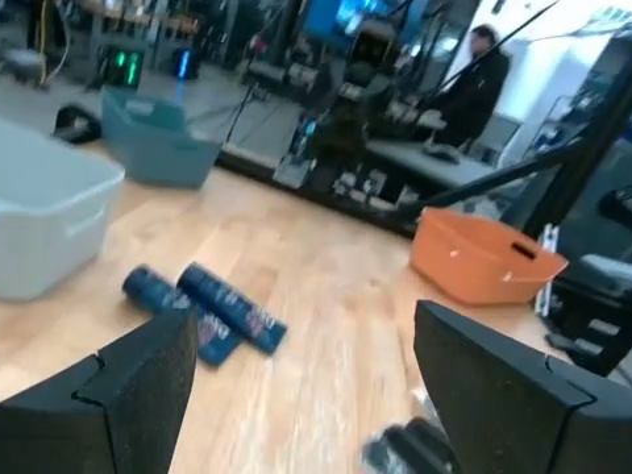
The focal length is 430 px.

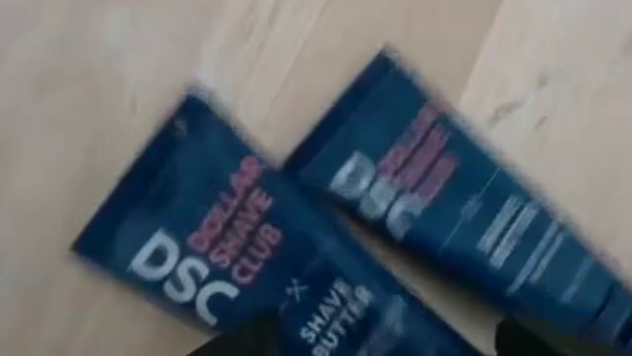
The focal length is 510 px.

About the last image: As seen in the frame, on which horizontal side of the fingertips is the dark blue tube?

left

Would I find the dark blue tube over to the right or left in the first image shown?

left

